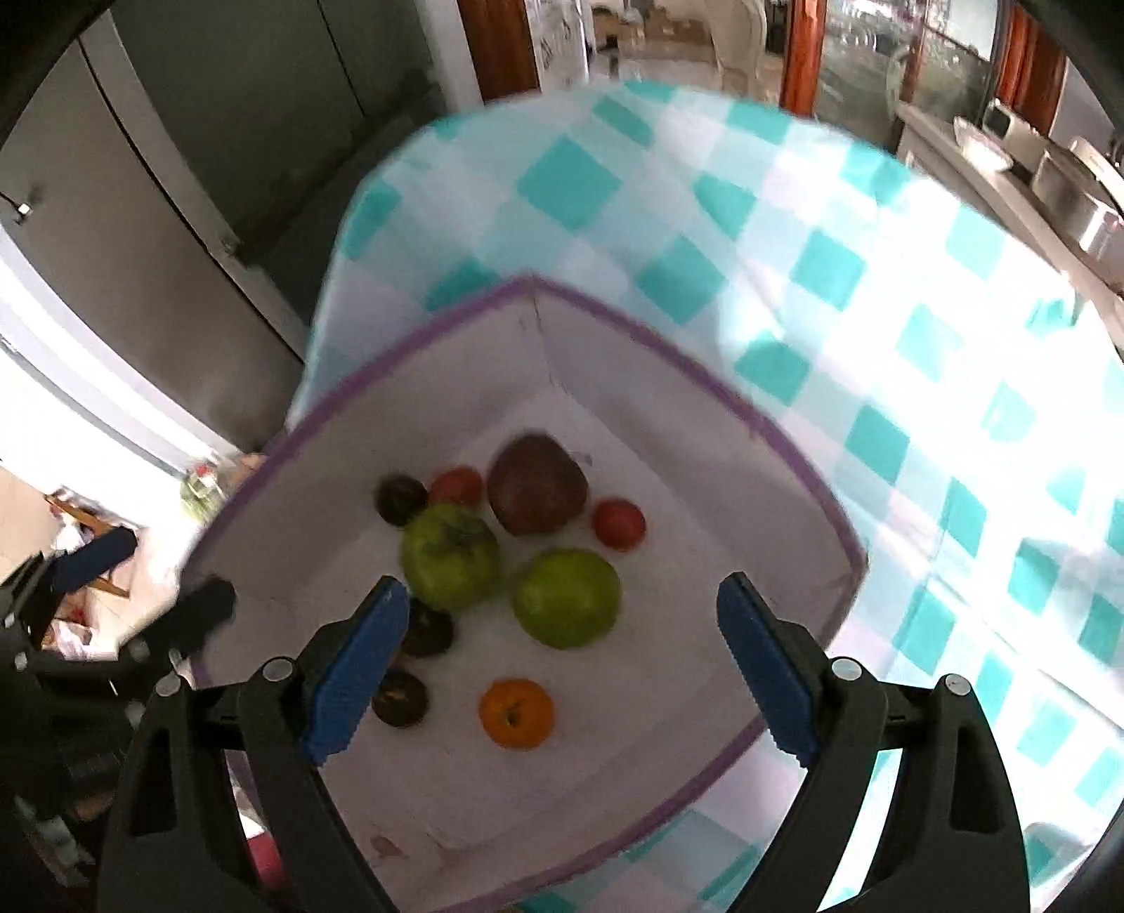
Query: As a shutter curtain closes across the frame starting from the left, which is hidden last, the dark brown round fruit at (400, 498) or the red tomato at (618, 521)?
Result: the red tomato
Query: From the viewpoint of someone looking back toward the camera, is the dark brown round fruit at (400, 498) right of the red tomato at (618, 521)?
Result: yes
